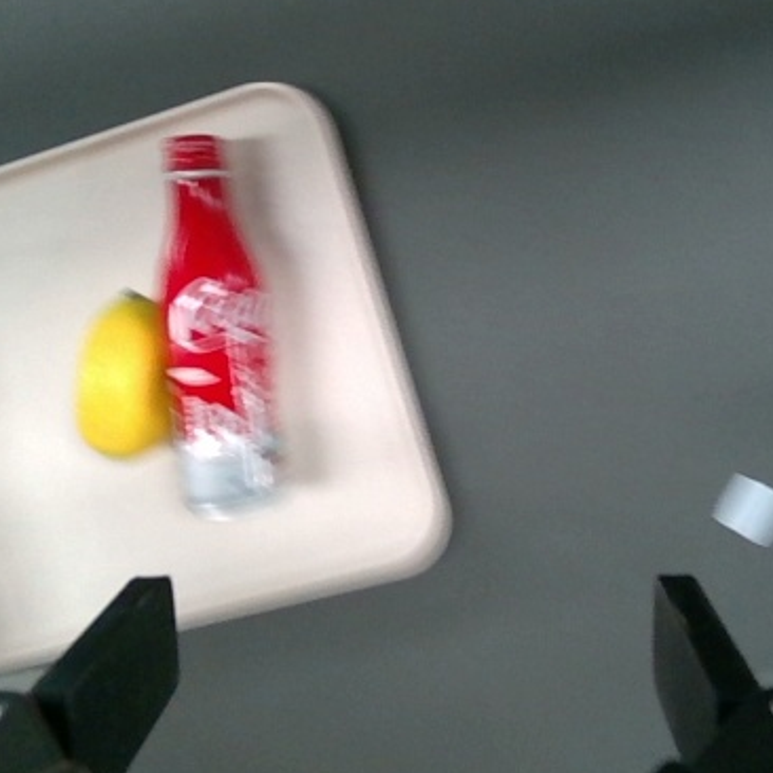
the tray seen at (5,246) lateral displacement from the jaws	Left by 24 centimeters
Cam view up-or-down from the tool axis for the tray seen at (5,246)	Up
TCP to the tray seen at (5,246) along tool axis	30 centimeters
